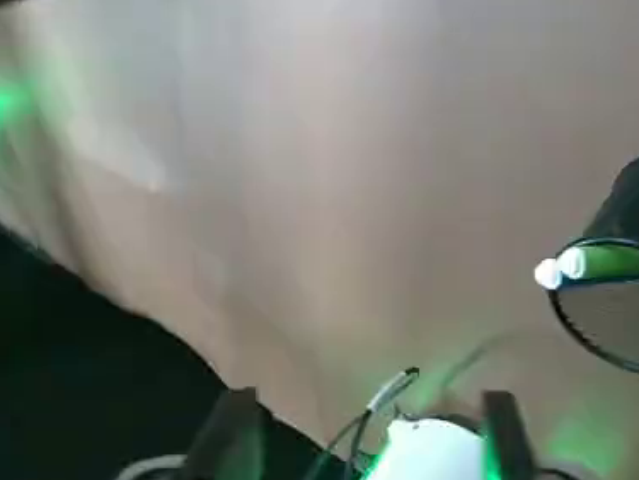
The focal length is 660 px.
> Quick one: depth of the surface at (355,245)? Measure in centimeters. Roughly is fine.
61 centimeters
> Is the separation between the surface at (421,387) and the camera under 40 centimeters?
no
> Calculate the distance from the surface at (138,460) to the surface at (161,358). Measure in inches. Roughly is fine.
6 inches
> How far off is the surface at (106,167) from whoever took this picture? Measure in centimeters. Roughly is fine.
85 centimeters
